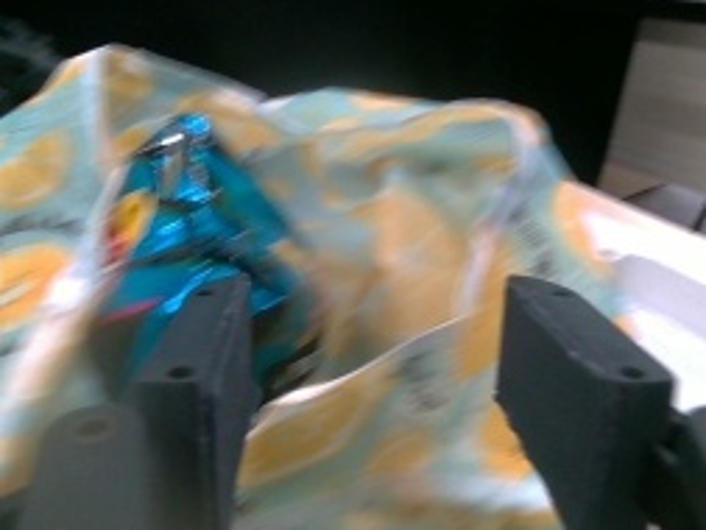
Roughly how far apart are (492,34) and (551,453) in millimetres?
1590

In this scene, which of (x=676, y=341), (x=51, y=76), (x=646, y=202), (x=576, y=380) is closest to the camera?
(x=576, y=380)

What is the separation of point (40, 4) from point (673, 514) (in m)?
1.307

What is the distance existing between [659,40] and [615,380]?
1.796 m

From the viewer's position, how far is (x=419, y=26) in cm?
155.0

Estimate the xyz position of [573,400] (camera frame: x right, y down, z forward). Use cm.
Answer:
(2.9, 1.8, 8.0)

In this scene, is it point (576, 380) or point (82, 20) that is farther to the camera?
point (82, 20)

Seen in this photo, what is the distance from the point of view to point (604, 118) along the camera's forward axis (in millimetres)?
1385

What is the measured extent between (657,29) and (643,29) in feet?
0.123

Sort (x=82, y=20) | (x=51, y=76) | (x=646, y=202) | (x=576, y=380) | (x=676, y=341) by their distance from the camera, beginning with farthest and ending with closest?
(x=646, y=202) → (x=82, y=20) → (x=676, y=341) → (x=51, y=76) → (x=576, y=380)

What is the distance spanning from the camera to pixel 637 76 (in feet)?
5.506

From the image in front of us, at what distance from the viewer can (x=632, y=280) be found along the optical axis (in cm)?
43.5

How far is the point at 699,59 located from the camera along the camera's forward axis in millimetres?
1534

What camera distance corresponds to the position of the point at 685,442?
0.228 ft

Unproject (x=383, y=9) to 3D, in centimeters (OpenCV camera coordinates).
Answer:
(7.2, -61.4, 148.0)

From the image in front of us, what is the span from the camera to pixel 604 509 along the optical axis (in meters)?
0.077

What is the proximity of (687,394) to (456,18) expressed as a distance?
1.431m

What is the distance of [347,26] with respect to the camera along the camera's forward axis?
1447mm

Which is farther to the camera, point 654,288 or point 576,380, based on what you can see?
point 654,288

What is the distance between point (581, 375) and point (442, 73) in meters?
1.648

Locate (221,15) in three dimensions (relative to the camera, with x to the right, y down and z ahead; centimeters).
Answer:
(-27.9, -52.9, 128.6)

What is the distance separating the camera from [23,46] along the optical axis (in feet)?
0.976
